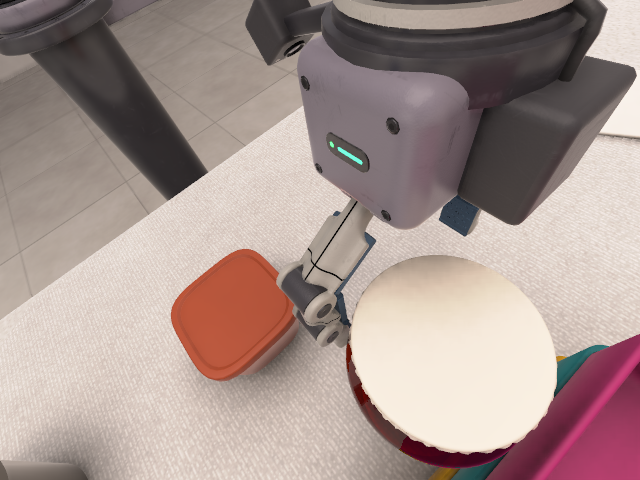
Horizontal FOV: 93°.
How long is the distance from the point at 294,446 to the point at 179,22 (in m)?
3.682

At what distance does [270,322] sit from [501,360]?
6.13 inches

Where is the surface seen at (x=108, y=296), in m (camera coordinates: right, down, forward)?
(-0.232, 0.062, 0.335)

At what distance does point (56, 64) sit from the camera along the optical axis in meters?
0.430

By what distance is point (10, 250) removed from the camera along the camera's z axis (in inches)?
61.35

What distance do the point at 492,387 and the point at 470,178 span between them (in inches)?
2.76

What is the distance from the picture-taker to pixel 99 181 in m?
1.734

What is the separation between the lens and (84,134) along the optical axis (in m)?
2.062

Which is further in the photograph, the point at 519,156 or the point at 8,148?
the point at 8,148

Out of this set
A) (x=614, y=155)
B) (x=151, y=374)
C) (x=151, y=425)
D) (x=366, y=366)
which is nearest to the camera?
(x=366, y=366)

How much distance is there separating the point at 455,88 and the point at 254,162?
0.369 m

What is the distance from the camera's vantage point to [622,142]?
31.3cm

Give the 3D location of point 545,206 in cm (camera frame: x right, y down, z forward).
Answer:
(21.5, -3.2, 29.1)

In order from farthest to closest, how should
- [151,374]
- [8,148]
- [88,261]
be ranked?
[8,148] > [88,261] > [151,374]

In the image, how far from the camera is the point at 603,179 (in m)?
0.294

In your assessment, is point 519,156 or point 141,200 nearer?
point 519,156

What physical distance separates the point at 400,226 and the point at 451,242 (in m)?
0.217

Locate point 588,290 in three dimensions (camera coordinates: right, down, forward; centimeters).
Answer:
(21.5, 4.0, 24.4)

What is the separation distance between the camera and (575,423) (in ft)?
0.324

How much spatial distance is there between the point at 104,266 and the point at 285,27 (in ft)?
1.159

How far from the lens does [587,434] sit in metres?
0.128

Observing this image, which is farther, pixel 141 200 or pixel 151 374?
pixel 141 200

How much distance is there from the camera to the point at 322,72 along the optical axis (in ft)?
0.270
